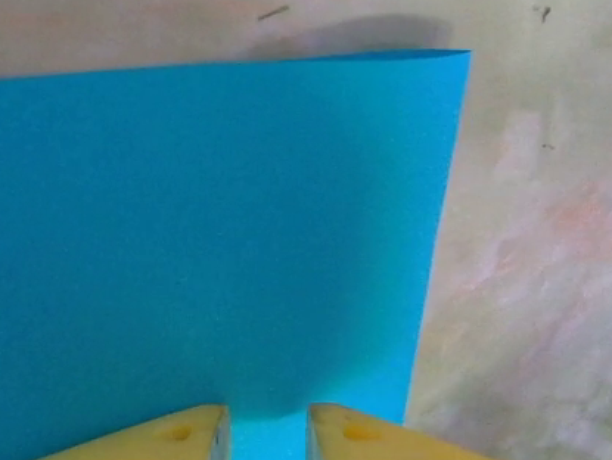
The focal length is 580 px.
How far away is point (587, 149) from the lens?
0.445 feet

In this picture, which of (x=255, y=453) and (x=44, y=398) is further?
(x=255, y=453)

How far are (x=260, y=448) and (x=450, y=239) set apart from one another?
0.172 feet

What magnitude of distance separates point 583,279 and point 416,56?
0.103 meters

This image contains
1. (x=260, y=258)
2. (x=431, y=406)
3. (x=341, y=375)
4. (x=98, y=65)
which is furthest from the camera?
(x=431, y=406)

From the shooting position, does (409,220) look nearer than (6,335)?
No

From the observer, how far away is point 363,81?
8.0cm

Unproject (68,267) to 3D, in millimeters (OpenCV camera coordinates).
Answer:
(-27, 4, 65)

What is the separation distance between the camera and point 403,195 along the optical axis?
0.095m

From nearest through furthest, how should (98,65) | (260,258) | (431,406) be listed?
(98,65) < (260,258) < (431,406)

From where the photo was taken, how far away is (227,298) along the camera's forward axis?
8.1cm

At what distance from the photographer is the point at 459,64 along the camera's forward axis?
9.0cm

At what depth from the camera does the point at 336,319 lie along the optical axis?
9.7 cm

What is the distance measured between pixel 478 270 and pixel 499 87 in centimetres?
3.9

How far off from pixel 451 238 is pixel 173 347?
0.198 feet

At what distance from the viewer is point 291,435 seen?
102 millimetres

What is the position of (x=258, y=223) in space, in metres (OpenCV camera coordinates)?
(-0.007, -0.001, 0.079)

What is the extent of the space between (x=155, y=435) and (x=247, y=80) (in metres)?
0.048

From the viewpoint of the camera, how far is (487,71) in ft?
0.334

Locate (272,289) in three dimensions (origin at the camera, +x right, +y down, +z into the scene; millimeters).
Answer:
(-5, 9, 86)

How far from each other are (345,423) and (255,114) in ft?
0.146

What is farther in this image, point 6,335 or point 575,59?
point 575,59

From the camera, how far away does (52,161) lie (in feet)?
0.194
